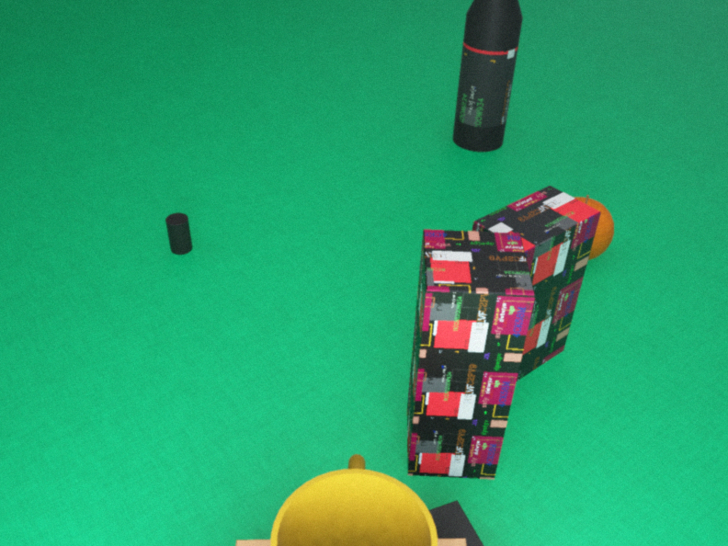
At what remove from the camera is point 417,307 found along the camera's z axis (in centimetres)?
54.7

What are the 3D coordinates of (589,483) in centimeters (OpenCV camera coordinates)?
(18.6, 17.4, 58.4)

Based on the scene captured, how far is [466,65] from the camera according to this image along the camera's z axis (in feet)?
3.22

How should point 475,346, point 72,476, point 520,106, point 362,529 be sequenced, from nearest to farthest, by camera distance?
point 362,529 < point 475,346 < point 72,476 < point 520,106

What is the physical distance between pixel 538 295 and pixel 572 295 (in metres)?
0.06

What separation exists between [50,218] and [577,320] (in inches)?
25.14

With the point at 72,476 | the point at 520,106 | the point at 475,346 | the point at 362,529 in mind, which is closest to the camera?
the point at 362,529

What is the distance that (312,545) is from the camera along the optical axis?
401 mm

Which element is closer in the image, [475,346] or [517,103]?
[475,346]

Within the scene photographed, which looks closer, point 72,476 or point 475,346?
point 475,346

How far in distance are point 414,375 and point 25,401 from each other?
0.36 meters

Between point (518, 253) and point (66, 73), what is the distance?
3.363 ft

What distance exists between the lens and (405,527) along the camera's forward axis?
0.38 m

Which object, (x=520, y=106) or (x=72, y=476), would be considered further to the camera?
(x=520, y=106)

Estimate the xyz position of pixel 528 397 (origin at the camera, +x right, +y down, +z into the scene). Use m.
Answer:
(0.153, 0.116, 0.658)

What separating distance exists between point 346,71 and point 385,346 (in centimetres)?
71.7

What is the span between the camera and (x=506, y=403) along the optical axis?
20.78 inches

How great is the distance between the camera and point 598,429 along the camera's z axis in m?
0.63

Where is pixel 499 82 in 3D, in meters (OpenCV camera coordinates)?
(0.187, -0.263, 0.977)

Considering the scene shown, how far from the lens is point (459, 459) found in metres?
0.57

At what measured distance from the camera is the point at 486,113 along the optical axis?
100.3 cm

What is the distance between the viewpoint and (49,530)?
0.54 metres

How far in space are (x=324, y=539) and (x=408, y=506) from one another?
65 millimetres
